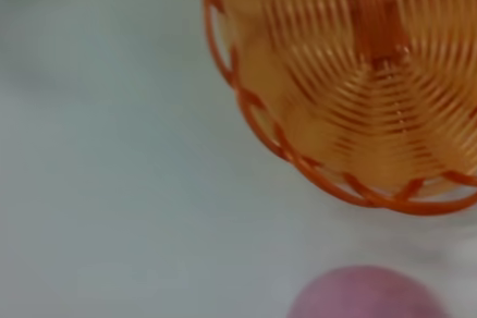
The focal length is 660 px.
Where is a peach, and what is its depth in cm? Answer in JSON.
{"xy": [370, 309], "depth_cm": 20.8}
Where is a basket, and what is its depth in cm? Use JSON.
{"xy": [379, 11], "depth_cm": 23.1}
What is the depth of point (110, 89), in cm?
24.0
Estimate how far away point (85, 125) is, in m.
0.238
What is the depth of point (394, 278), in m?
0.218
